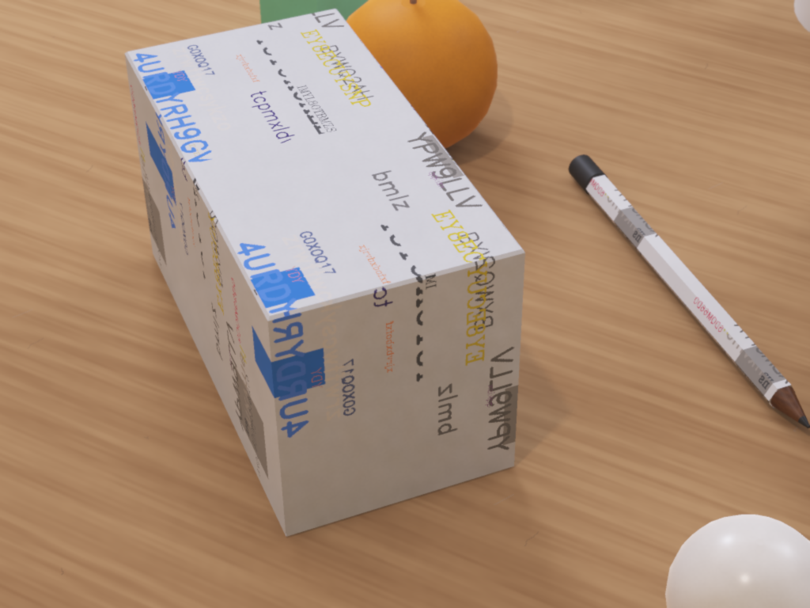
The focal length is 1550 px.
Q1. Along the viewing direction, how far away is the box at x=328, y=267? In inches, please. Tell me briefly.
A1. Depth: 15.1in.

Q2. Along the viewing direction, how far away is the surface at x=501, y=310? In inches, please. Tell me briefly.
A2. Depth: 15.7in.

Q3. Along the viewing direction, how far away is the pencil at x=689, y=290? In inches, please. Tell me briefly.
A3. Depth: 19.1in.

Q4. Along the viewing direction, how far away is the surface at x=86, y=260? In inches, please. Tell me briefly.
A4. Depth: 20.2in.

